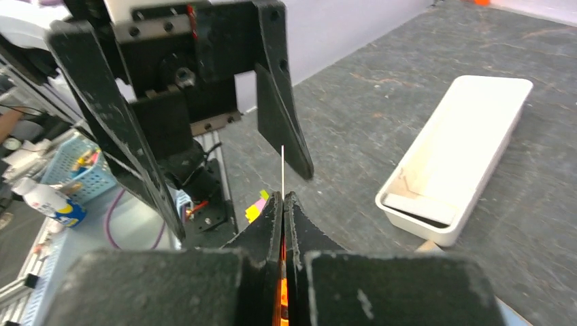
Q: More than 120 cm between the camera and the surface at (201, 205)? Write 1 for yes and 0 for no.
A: 0
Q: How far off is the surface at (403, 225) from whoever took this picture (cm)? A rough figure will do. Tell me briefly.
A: Somewhere near 38 cm.
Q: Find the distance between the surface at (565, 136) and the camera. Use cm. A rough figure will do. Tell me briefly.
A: Its depth is about 40 cm.
